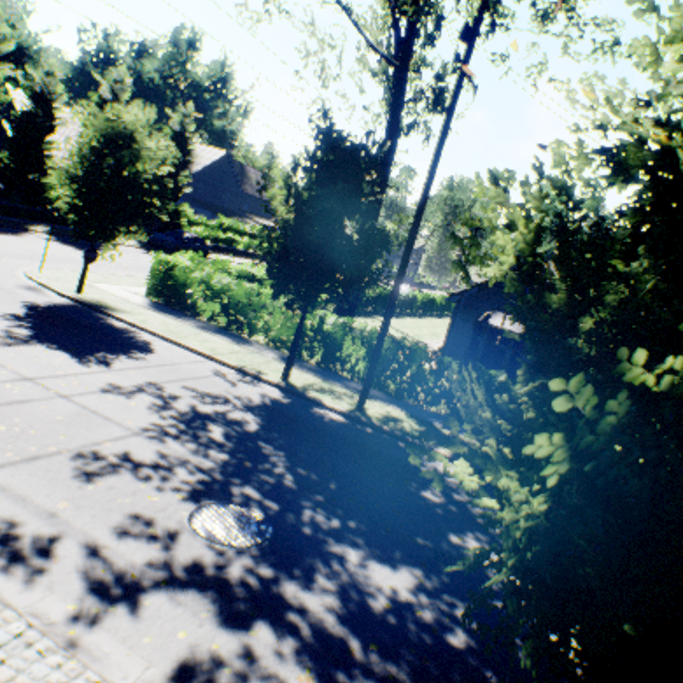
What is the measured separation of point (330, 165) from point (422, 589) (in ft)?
36.6

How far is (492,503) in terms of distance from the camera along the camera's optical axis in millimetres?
3574

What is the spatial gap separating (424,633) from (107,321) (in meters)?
13.3

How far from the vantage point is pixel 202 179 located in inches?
2893

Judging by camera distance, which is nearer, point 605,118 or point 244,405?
point 605,118

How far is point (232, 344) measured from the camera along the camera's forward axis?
1807 cm

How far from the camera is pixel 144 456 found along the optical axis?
9.41m

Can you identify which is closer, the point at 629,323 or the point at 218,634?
the point at 629,323

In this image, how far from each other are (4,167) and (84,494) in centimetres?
3017

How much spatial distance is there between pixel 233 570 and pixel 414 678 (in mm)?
2411

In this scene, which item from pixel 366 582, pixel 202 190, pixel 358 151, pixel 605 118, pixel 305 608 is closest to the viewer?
pixel 605 118

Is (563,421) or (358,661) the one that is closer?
(563,421)

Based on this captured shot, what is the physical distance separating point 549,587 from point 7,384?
10.4 metres

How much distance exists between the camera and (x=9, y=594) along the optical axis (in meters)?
5.92

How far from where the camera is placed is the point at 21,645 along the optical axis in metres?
5.39

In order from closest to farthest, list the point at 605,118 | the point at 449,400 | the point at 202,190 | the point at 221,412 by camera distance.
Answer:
the point at 605,118
the point at 221,412
the point at 449,400
the point at 202,190

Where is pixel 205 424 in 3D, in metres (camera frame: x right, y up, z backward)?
(-2.56, -1.56, -11.38)

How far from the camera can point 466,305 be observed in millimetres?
25263

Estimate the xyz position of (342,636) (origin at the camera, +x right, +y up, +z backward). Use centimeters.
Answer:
(6, -321, -651)

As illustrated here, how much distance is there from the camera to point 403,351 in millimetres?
16933

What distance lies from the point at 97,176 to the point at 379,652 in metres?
16.5

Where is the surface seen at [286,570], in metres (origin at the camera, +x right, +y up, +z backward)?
(-0.64, -2.84, -7.43)

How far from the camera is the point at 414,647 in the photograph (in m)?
6.64
